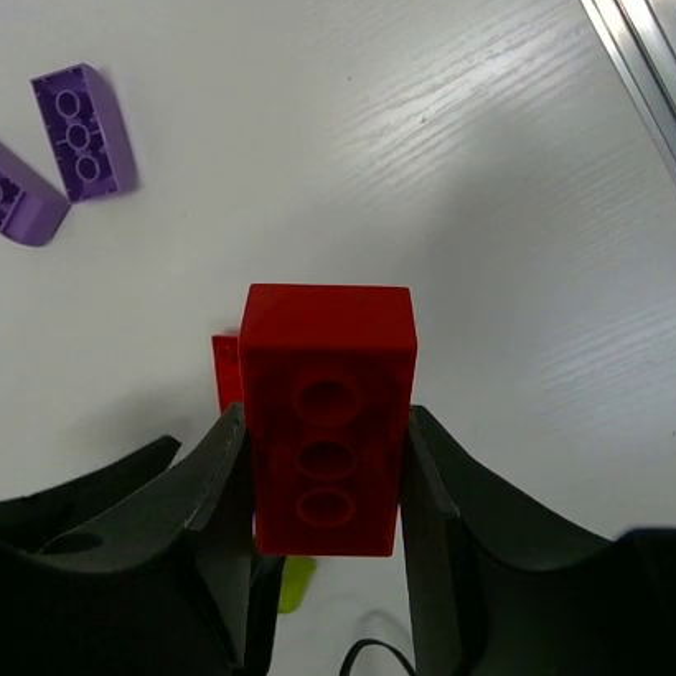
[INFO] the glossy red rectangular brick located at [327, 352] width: 3.1 cm
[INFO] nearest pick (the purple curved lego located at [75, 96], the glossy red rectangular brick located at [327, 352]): the glossy red rectangular brick
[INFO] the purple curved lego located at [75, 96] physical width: 3.7 cm
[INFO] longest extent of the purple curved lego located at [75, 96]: 6.4 cm
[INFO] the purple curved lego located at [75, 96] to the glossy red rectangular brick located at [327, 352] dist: 26.3 cm
